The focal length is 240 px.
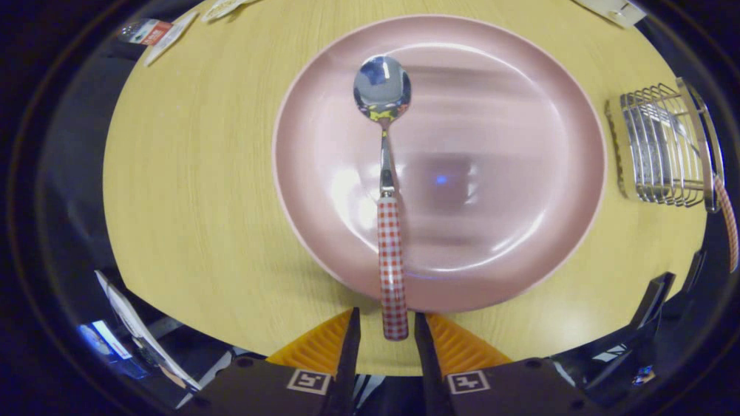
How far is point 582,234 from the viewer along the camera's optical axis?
0.10 metres

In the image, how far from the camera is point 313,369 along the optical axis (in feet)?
0.25

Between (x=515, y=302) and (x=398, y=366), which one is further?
(x=398, y=366)

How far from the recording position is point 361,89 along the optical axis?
0.13m

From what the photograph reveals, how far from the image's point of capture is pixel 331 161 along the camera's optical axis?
0.477 ft

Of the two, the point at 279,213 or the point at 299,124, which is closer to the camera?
the point at 299,124

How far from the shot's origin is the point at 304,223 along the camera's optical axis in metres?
0.14

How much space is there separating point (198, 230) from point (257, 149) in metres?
0.11

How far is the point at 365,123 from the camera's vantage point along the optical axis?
0.14 meters

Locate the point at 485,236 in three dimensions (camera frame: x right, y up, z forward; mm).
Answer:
(72, -21, 137)

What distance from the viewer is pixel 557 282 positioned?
13.2 cm

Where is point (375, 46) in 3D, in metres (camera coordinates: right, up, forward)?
(0.000, 0.122, 0.122)

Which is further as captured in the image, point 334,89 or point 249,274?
point 249,274

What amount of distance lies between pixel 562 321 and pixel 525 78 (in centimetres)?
23.2

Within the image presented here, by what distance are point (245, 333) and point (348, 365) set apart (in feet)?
0.60

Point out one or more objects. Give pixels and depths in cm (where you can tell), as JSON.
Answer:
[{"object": "pink plate", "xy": [508, 162], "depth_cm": 12.9}, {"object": "wire cutlery holder", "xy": [664, 151]}, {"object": "steel spoon", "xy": [384, 95], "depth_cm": 12.8}, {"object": "round wooden table", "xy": [197, 184], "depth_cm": 17.6}]

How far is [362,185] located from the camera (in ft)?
0.48

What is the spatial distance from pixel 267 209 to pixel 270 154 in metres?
0.04
